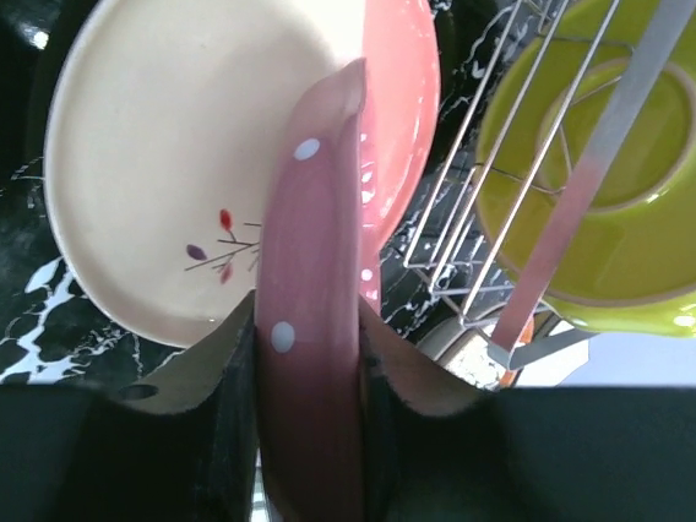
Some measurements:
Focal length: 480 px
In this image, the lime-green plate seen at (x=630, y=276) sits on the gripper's right.
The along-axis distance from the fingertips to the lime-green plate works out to 4.5 cm.
